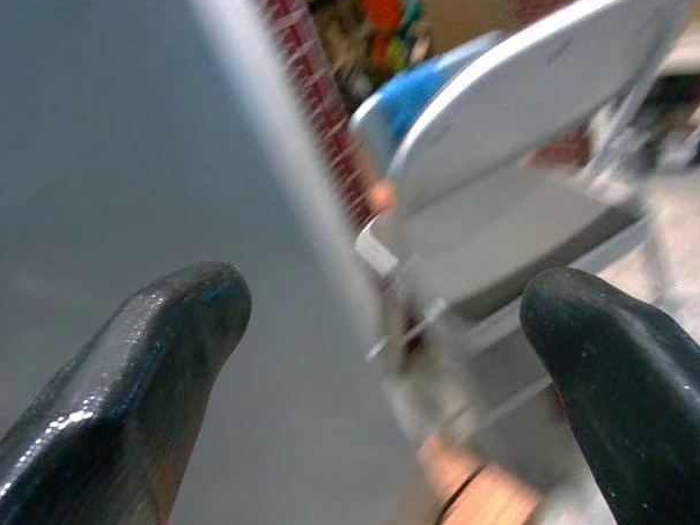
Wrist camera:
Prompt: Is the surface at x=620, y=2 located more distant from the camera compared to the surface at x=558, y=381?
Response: yes

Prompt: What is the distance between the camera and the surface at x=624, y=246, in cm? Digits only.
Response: 73.6

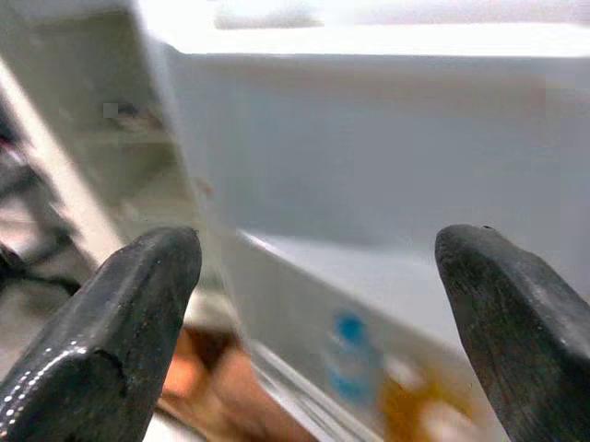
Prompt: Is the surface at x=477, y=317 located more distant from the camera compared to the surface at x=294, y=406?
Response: no

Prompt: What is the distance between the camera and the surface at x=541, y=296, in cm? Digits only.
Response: 6.4

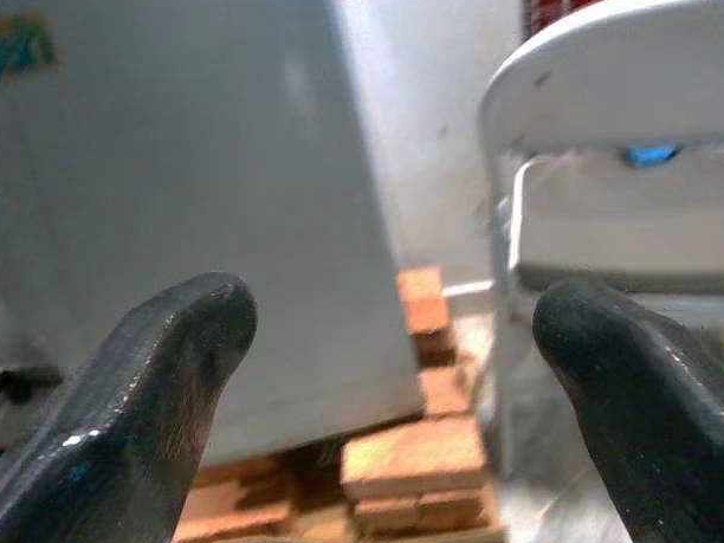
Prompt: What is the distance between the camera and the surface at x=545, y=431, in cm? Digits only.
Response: 88.9

